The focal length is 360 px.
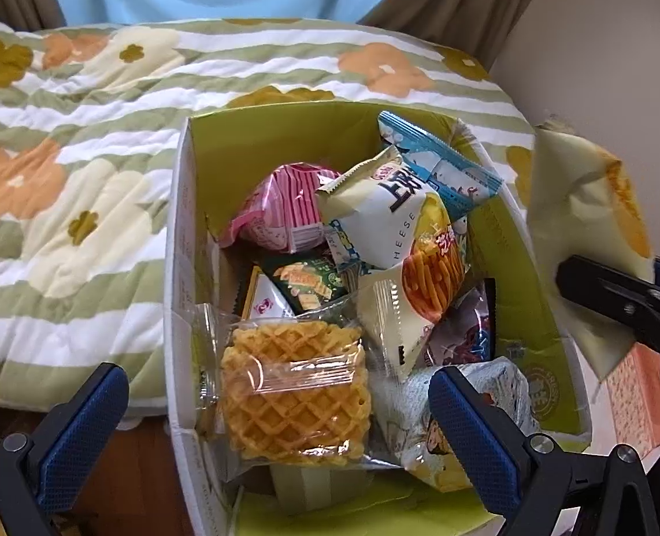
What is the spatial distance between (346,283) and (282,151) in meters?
0.14

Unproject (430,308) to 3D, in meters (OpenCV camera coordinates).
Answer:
(0.062, 0.024, 0.208)

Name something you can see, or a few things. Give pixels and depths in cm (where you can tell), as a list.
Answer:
- white cheese packet (374, 213): 20.8 cm
- pink packet (281, 203): 24.6 cm
- clear-wrapped waffle packet (292, 393)

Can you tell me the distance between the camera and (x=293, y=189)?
0.25 meters

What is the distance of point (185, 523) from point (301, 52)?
1.34m

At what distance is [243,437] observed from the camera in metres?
0.17

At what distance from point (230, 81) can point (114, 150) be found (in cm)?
35.4

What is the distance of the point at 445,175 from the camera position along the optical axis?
259 millimetres

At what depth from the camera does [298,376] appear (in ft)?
0.60

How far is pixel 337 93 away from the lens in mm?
839

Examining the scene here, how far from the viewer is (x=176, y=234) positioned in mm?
201

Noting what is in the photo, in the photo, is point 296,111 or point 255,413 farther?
point 296,111

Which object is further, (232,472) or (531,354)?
(531,354)

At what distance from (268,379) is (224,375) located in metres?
0.03

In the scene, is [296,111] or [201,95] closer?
[296,111]

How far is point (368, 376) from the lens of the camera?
0.20 m

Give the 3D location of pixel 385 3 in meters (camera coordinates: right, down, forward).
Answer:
(0.247, -0.982, 1.045)

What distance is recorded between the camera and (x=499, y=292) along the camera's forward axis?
0.953ft
